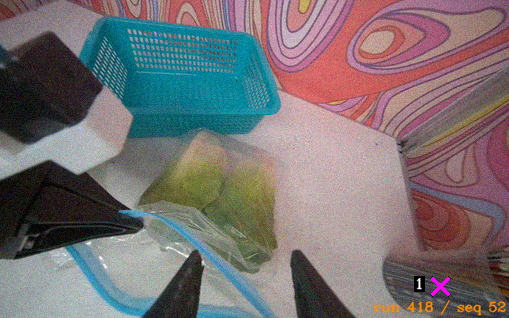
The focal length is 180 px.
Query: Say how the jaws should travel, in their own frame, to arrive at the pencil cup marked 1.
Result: right: 0.278 m, down: 0.179 m, forward: 0.092 m
